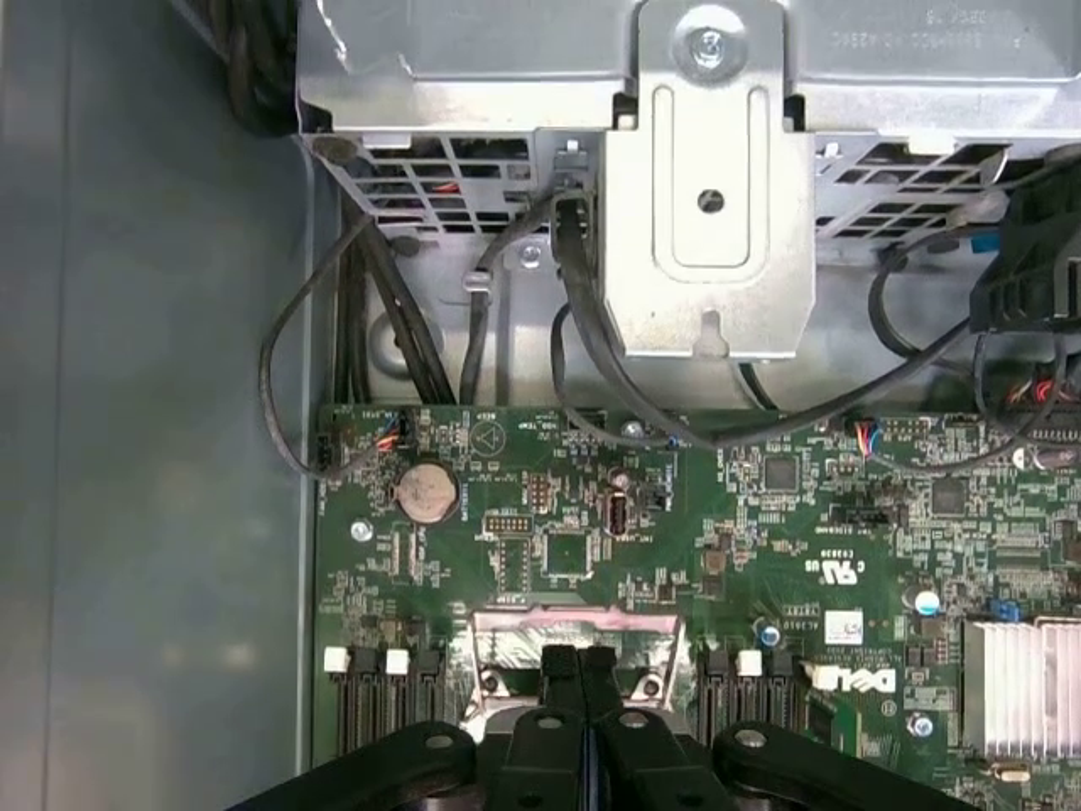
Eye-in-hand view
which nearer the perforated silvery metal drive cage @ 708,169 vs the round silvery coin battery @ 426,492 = The perforated silvery metal drive cage.
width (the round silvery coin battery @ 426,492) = 2 centimeters.
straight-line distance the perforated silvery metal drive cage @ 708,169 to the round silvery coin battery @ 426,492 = 14 centimeters.
